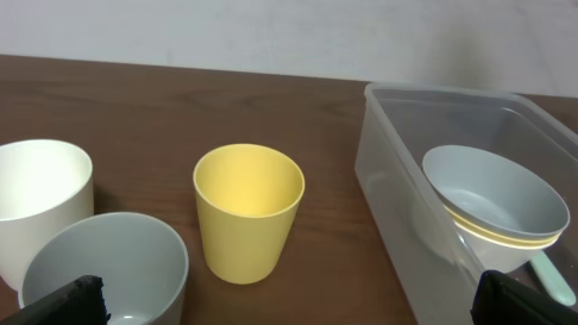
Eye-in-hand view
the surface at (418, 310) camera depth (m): 0.282
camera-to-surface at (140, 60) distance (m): 0.570
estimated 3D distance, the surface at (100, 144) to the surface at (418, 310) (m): 0.342
